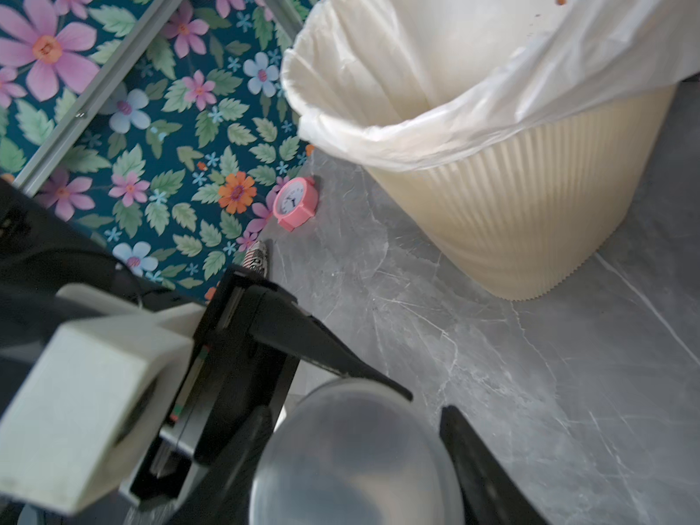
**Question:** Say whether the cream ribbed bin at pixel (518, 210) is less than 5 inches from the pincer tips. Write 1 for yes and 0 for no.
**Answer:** 0

